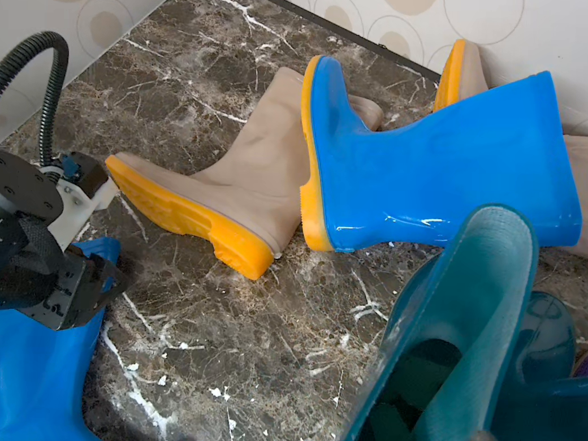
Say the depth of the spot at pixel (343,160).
17 in.

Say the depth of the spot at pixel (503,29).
19 in.

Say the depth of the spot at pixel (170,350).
17 in.

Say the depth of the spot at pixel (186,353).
17 in.

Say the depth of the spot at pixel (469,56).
18 in.

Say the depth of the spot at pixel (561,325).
13 in.

